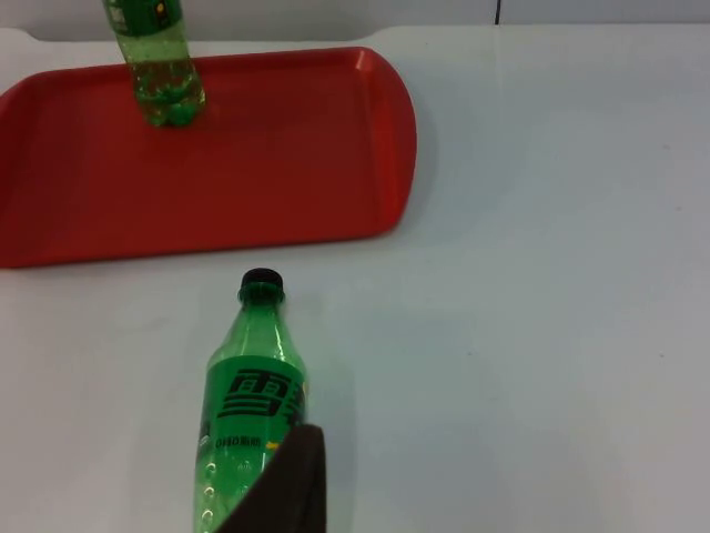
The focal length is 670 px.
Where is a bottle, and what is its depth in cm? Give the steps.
Position in the image: (255, 389)
Opposite edges: (205, 397), (304, 410)
Span in the image = sqrt((304 - 205)**2 + (410 - 397)**2) = 100 px
Actual span ~ 5.7 cm
Depth = focal length * actual span / span in the image = 670 * 5.7 / 100 = 38.2 cm
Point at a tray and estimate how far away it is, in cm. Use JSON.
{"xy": [300, 152], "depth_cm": 59.6}
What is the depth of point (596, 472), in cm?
40.0
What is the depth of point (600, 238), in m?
0.52
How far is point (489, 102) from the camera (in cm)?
63.3
